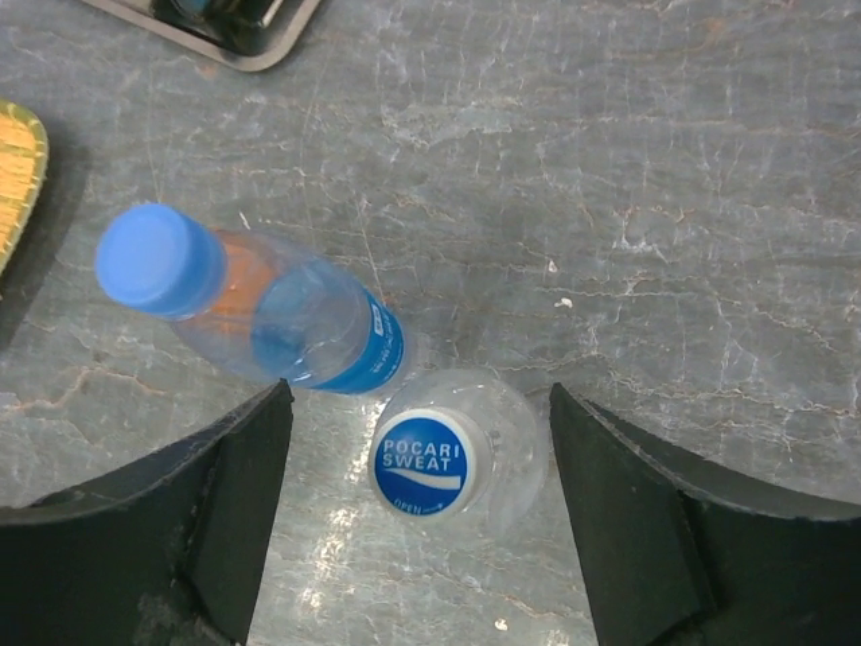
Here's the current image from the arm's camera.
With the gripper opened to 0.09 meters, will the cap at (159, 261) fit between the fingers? Yes.
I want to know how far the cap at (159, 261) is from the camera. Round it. Estimated at 0.15 meters.
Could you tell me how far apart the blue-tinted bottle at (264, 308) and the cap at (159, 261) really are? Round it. Just about 0.05 meters.
